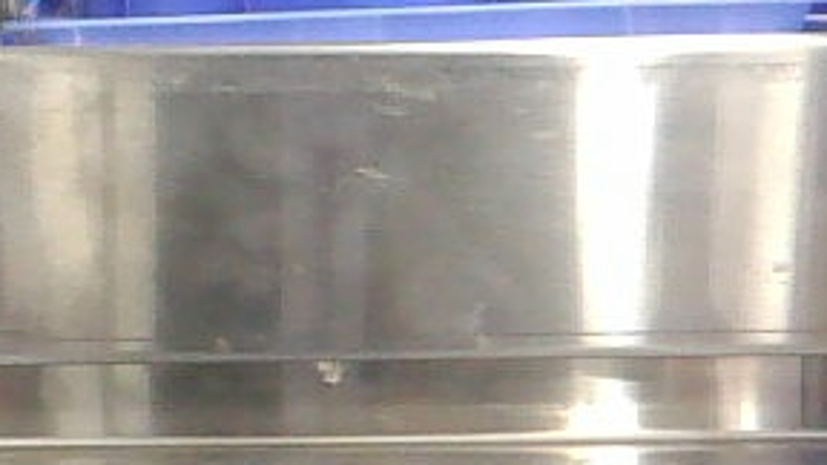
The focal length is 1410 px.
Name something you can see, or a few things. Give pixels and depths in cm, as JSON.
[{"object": "blue plastic tray", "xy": [664, 10], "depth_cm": 53.8}]
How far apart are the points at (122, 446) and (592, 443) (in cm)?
11.7
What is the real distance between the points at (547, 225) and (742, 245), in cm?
4.3
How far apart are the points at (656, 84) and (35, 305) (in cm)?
14.3
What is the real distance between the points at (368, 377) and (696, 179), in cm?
9.3
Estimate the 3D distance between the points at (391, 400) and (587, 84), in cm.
9.2
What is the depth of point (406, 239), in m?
0.309
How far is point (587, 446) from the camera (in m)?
0.350
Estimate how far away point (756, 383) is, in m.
0.348
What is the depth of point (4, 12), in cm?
108.4
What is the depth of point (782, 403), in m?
0.349
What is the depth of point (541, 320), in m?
0.314
